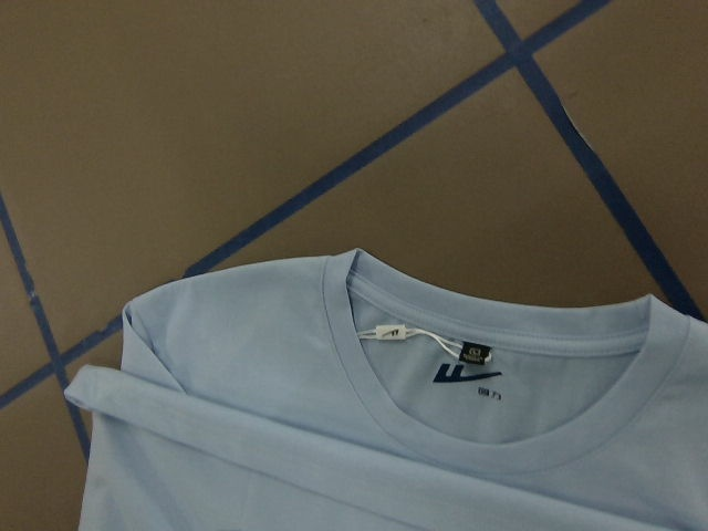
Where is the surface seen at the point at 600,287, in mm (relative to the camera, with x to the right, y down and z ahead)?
(130, 12, 271)

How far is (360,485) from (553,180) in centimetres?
20.9

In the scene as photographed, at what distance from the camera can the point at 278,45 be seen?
34.9 cm

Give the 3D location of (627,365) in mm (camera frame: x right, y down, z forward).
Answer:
(138, 51, 258)

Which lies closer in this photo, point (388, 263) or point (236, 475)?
point (388, 263)

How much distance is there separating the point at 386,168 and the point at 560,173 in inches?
3.94

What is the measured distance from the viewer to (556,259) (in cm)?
27.9

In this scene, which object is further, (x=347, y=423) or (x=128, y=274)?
(x=128, y=274)

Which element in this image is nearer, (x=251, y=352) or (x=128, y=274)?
(x=251, y=352)

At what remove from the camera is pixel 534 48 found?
290 mm

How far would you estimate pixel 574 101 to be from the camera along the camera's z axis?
0.281 m

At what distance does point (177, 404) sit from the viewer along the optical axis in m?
0.354

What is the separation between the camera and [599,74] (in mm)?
278

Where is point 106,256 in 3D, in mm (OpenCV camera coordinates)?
(-188, -6, 386)

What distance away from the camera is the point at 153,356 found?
36.5 centimetres

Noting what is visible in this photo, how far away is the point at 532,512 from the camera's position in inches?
10.63

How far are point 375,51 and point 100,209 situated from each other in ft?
0.780

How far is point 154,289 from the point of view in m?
0.369

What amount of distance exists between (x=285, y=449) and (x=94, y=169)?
0.259 m

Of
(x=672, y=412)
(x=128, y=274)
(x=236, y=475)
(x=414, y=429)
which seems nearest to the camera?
(x=672, y=412)

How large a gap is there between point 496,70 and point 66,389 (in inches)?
14.48

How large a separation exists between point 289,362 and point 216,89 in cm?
19.9

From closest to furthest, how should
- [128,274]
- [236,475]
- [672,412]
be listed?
[672,412] < [236,475] < [128,274]
